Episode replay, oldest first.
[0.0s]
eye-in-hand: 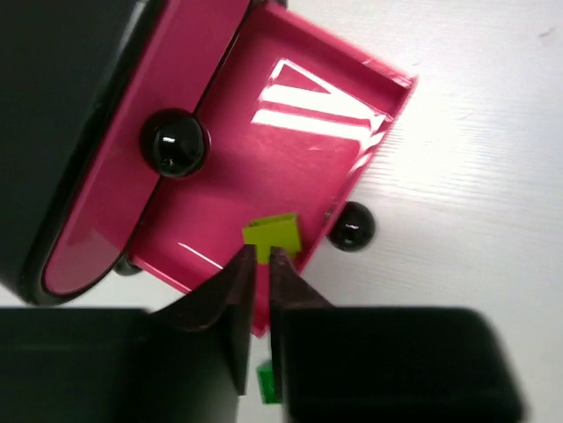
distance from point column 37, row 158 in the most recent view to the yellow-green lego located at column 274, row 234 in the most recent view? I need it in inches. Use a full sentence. From point column 37, row 158 in the most recent view to the yellow-green lego located at column 274, row 234 in the most recent view it is 4.7 inches.
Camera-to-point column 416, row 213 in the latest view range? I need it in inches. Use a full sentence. The image puts point column 416, row 213 in the latest view at a depth of 10.8 inches.
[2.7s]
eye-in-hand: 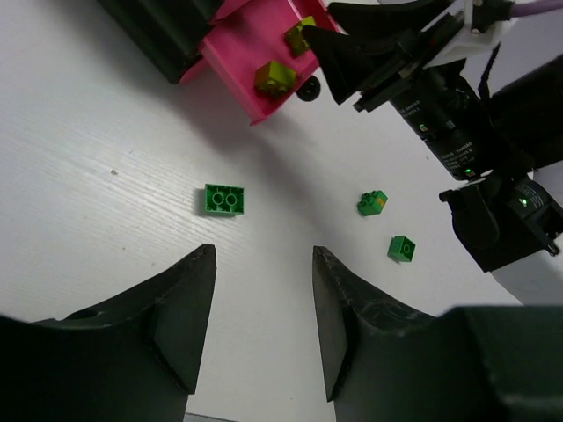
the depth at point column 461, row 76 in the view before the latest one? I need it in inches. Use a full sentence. Point column 461, row 76 in the view before the latest one sits 10.2 inches from the camera.
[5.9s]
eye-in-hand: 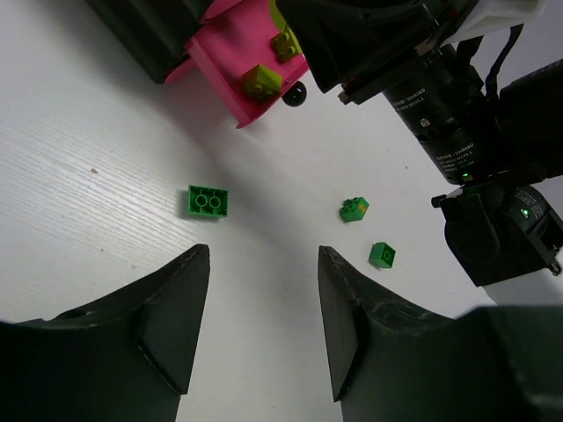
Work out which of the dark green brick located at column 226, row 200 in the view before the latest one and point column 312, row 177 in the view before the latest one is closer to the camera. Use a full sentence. Of the two, the dark green brick located at column 226, row 200 in the view before the latest one and point column 312, row 177 in the view before the latest one, the one nearest the camera is the dark green brick located at column 226, row 200 in the view before the latest one.
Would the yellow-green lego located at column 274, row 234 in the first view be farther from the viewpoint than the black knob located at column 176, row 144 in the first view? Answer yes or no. yes
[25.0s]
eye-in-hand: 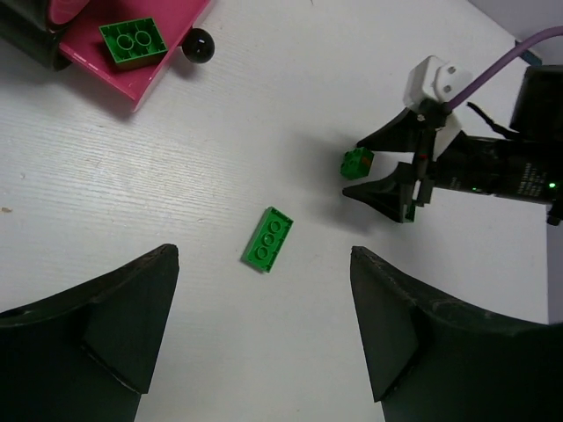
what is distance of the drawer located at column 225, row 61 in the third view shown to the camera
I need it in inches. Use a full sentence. From where the picture was taken, the drawer located at column 225, row 61 in the third view shown is about 14.5 inches away.
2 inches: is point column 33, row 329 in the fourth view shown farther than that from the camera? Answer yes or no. yes
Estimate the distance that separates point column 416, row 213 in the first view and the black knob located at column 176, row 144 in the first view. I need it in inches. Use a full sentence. distance from point column 416, row 213 in the first view to the black knob located at column 176, row 144 in the first view is roughly 8.0 inches
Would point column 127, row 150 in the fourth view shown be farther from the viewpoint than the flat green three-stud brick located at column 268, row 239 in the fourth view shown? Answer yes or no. no
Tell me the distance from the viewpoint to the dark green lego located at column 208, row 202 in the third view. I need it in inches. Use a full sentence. Looking through the camera, the dark green lego located at column 208, row 202 in the third view is about 15.6 inches away.
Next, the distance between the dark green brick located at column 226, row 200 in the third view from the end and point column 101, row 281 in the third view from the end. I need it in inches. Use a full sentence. The dark green brick located at column 226, row 200 in the third view from the end and point column 101, row 281 in the third view from the end are 6.0 inches apart.
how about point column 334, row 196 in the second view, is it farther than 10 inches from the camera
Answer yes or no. yes
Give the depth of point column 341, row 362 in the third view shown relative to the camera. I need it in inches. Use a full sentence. The depth of point column 341, row 362 in the third view shown is 3.7 inches.
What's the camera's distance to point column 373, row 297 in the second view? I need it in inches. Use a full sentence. The depth of point column 373, row 297 in the second view is 3.5 inches.
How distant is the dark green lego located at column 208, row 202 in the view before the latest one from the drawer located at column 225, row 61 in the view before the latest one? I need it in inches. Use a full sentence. The distance of the drawer located at column 225, row 61 in the view before the latest one from the dark green lego located at column 208, row 202 in the view before the latest one is about 6.0 inches.
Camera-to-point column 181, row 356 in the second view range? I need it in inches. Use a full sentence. Along the camera's viewing axis, point column 181, row 356 in the second view is 3.9 inches out.
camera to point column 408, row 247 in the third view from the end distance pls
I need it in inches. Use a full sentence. From where the picture was taken, point column 408, row 247 in the third view from the end is about 21.5 inches away.
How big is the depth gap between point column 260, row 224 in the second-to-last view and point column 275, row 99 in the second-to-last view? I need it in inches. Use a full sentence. The front-to-back separation from point column 275, row 99 in the second-to-last view back to point column 260, row 224 in the second-to-last view is 3.1 inches.
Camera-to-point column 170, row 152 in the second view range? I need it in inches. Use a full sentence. Seen from the camera, point column 170, row 152 in the second view lies at a depth of 15.4 inches.
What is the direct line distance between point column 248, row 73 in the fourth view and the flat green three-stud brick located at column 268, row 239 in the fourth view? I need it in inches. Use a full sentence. The distance of point column 248, row 73 in the fourth view from the flat green three-stud brick located at column 268, row 239 in the fourth view is about 7.3 inches.
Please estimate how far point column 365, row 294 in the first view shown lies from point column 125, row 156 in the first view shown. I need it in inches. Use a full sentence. The estimated distance from point column 125, row 156 in the first view shown to point column 365, row 294 in the first view shown is 8.6 inches.
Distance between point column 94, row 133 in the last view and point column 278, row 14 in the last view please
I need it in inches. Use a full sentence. The distance of point column 94, row 133 in the last view from point column 278, row 14 in the last view is about 10.1 inches.
